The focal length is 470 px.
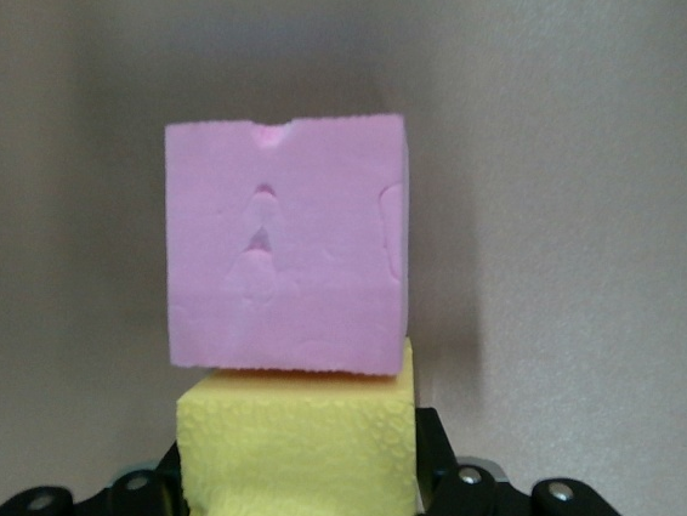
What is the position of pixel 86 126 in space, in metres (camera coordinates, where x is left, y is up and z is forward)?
(0.102, 0.052, 0.186)

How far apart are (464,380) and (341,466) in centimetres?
7.1

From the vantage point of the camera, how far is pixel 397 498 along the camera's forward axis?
11.0cm

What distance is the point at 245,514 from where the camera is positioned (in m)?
0.112

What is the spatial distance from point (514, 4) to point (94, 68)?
0.159 meters

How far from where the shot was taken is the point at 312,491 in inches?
4.36

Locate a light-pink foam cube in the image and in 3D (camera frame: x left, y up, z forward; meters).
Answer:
[287,247], at (0.013, 0.003, 0.111)

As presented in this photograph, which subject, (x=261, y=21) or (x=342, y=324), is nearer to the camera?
(x=342, y=324)

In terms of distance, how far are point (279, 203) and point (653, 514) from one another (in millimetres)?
163

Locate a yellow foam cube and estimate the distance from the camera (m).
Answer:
(299, 453), 0.111 m

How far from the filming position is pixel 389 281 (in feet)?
0.350

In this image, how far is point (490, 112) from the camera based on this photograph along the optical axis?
15.9 cm

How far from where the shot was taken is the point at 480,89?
0.159 meters

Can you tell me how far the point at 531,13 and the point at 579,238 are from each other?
0.077m

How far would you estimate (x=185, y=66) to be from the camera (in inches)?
6.98

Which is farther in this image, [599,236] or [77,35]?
[77,35]

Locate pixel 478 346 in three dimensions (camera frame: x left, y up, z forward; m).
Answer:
(-0.048, -0.031, 0.165)

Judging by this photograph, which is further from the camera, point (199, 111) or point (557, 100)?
point (199, 111)

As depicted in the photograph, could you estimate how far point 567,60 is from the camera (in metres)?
0.154
